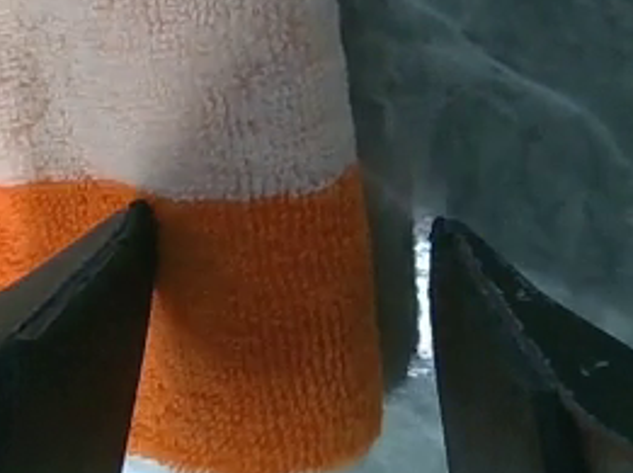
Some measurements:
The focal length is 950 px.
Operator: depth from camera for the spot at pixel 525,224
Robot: 15 cm
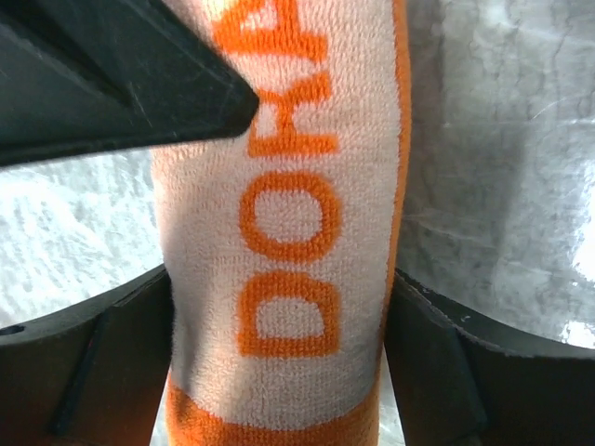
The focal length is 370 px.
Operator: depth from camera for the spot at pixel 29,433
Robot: 7 cm
